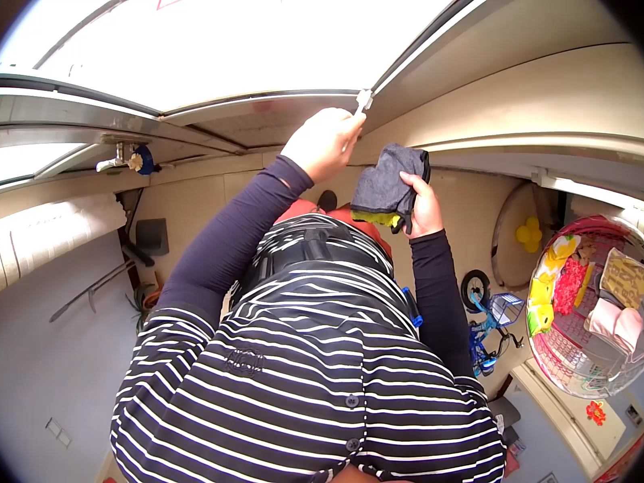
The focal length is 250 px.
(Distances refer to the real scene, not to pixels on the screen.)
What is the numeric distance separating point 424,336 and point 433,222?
8.15 inches

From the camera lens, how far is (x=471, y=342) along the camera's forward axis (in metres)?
1.484

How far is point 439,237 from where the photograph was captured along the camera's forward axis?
1.238ft

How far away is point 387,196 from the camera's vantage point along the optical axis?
1.348 feet

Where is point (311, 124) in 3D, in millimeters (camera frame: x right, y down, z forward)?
(-14, -165, 319)

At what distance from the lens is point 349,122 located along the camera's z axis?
319 mm

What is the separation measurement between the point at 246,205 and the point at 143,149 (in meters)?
0.470

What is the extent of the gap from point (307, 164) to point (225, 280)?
19.9cm

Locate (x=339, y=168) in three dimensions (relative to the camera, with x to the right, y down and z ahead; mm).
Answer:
(24, -104, 340)

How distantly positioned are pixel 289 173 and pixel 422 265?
263 mm

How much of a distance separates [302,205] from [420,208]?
1.039ft

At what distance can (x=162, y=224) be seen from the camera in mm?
1282

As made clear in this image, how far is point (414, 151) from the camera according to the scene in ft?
1.384

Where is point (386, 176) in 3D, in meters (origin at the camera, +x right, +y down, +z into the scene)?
(0.112, -0.113, 0.408)

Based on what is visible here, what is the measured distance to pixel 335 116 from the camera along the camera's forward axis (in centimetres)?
31.6

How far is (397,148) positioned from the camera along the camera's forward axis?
427 mm

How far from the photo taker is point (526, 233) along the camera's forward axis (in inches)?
56.56
